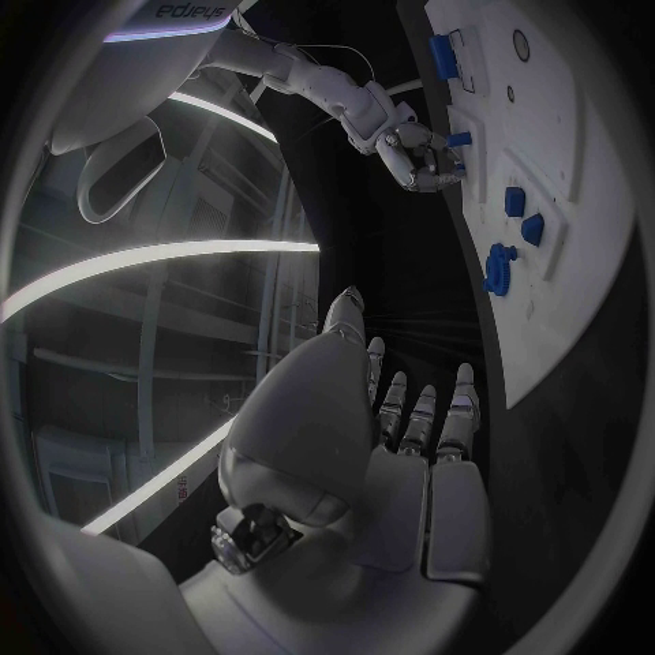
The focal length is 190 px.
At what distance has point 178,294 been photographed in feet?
5.576

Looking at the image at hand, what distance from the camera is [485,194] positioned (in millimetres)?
186

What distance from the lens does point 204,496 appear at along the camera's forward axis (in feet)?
2.207

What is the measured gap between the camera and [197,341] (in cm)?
191.5
